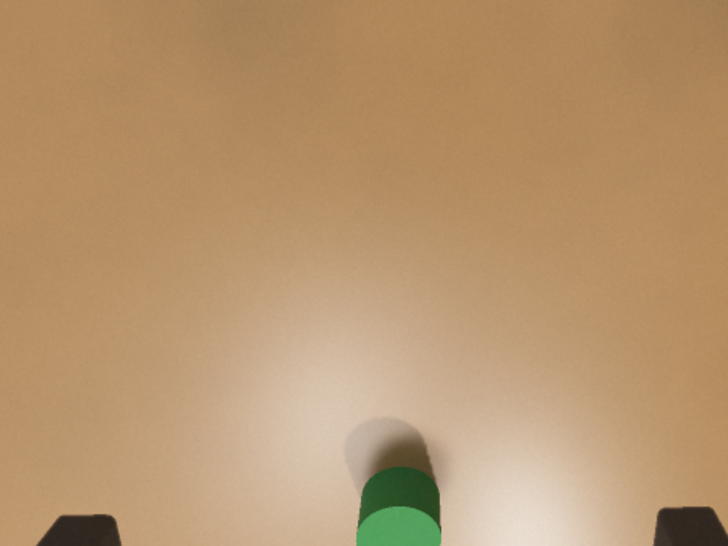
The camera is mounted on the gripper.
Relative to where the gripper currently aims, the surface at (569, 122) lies 4.6 centimetres right and 5.9 centimetres up.
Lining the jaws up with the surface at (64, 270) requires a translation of 10.5 centimetres left and 1.6 centimetres up.
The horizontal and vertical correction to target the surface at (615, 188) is 6.1 centimetres right and 3.9 centimetres up.
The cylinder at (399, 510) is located 10.2 centimetres from the end effector's fingertips.
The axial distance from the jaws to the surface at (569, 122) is 9.9 centimetres.
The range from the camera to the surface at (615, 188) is 19.6 centimetres.
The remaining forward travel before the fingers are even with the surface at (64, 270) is 9.6 centimetres.
